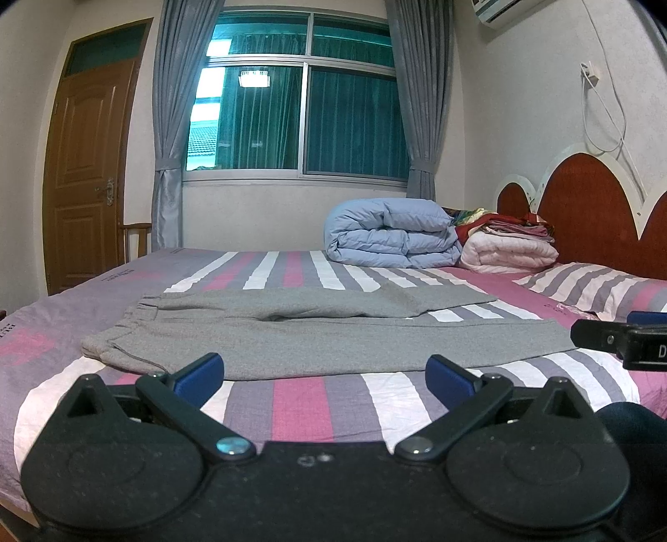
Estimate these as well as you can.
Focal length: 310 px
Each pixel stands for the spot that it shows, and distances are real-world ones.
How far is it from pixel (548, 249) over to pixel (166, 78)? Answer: 2.35 metres.
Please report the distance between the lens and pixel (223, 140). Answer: 1.84 metres.
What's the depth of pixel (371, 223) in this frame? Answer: 1.15 metres.
